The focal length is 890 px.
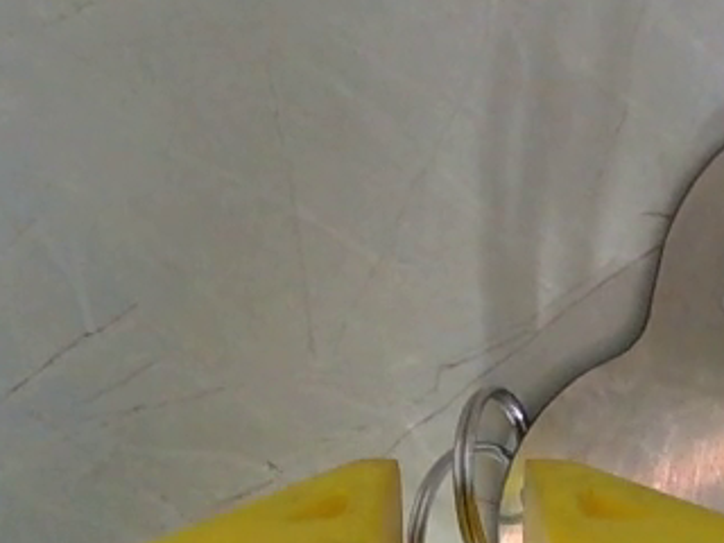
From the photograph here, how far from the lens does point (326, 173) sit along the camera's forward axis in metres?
0.10

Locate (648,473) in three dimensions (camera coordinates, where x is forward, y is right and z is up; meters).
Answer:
(0.116, 0.037, -0.026)

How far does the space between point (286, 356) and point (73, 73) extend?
1.57 inches

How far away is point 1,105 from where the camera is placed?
0.324 feet

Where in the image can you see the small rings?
[464,498]

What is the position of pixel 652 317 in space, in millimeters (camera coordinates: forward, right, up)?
(111, 37, -6)

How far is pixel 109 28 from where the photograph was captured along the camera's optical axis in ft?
0.32

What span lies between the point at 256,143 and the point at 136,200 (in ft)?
0.05

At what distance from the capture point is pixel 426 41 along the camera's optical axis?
0.334ft

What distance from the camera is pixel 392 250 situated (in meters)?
0.11

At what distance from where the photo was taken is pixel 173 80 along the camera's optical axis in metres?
0.10

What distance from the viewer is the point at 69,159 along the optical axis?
0.10 metres

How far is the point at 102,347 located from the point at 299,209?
0.03 meters

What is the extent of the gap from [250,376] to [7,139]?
0.04 m

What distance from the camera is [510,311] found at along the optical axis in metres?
0.11
